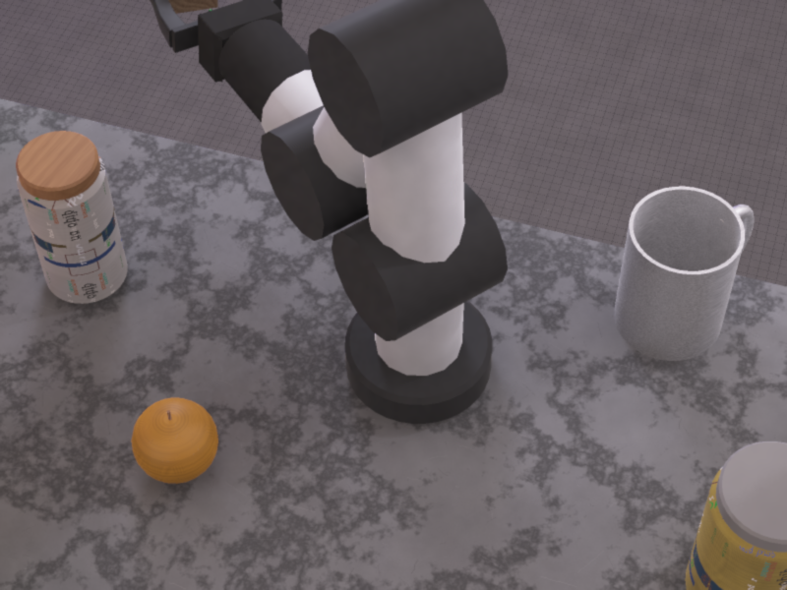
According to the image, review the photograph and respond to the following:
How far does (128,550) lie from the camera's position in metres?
1.17

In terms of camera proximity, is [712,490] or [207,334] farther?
[207,334]

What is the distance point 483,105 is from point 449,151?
171.4 cm

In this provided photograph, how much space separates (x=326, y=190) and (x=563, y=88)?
1.70 metres

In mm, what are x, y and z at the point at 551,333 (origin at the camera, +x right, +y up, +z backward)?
(131, -32, -1288)

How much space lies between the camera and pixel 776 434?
1226 millimetres

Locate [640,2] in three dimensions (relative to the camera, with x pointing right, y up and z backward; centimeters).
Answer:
(46.3, 54.8, -290.1)

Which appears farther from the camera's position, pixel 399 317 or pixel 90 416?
pixel 90 416

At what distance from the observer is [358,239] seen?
1114 millimetres

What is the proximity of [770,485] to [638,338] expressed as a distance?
0.25 metres

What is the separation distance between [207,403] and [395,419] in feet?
0.50

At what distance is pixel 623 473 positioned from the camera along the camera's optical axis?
3.953 ft

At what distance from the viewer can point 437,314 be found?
1.14 metres

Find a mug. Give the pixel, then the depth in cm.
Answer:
(672, 297), 120.5 cm

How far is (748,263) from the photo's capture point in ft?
8.26

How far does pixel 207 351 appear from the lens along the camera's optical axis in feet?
4.20

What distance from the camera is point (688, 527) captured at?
117.5 cm

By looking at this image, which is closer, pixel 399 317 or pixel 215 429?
pixel 399 317
